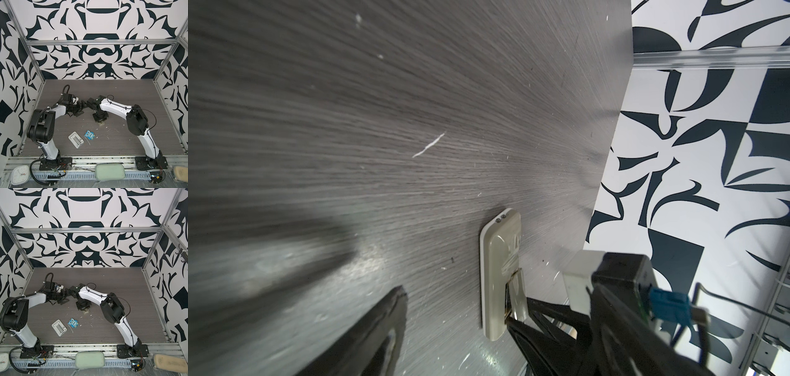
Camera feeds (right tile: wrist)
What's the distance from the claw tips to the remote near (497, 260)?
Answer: About 3.3 in straight-line.
